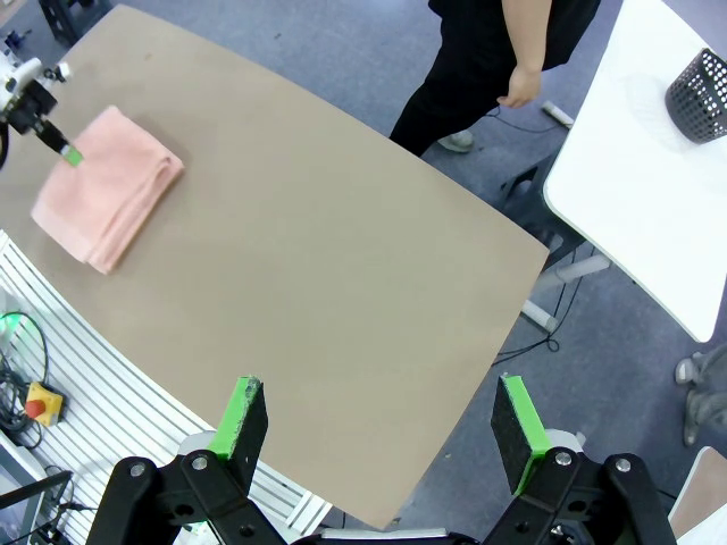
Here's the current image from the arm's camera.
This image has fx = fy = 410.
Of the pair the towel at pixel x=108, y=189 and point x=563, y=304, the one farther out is point x=563, y=304.
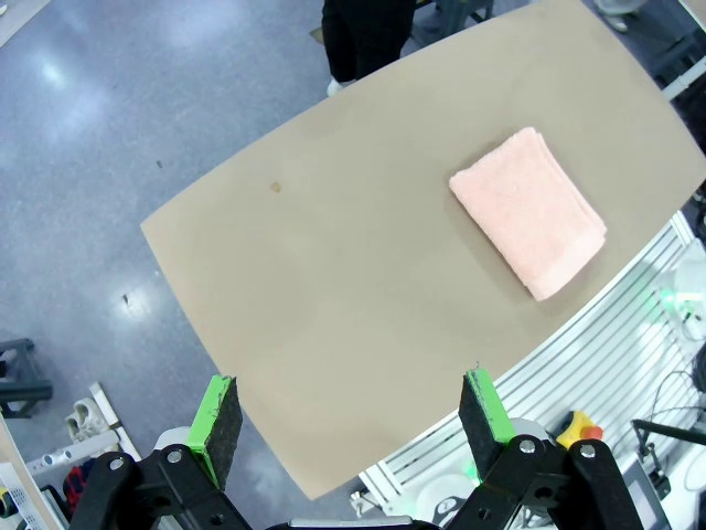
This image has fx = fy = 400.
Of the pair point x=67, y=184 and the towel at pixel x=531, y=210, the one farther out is point x=67, y=184.
